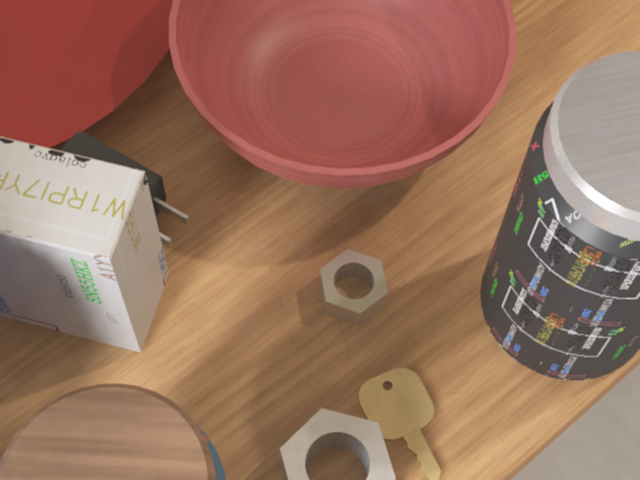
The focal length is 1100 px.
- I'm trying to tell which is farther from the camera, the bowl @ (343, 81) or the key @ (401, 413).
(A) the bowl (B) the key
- (A) the bowl
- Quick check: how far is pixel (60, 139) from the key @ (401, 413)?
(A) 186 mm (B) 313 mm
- (A) 186 mm
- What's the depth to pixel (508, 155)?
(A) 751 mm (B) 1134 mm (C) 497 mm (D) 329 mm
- (C) 497 mm
